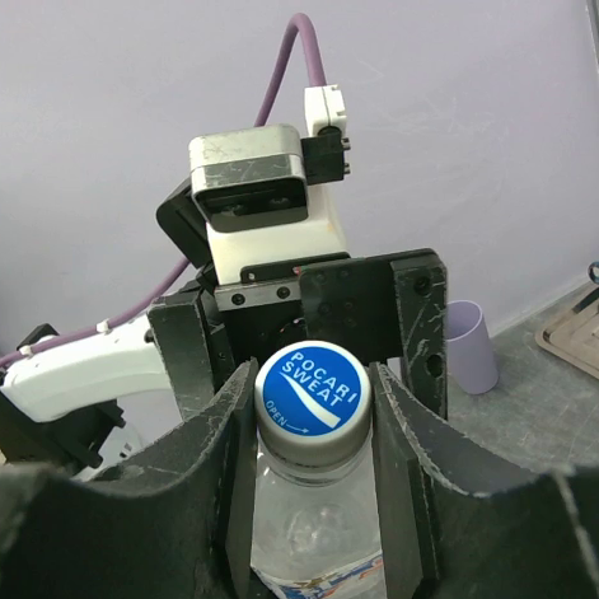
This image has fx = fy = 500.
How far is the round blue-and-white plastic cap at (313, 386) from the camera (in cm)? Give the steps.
Real size ≈ 3.1 cm
Endpoints: (313, 341), (313, 467)
Size in the image = 467 - 341 = 126 px
Depth = focal length · real size / size in the image = 500 · 3.1 / 126 = 12.3 cm
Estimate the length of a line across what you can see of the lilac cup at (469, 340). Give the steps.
Real size ≈ 14.3 cm
Endpoints: (466, 300), (475, 393)
Size in the image = √((475 - 466)² + (393 - 300)²) = 93 px
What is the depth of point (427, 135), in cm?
73.0
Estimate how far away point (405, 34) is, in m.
0.664
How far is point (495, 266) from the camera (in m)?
0.853
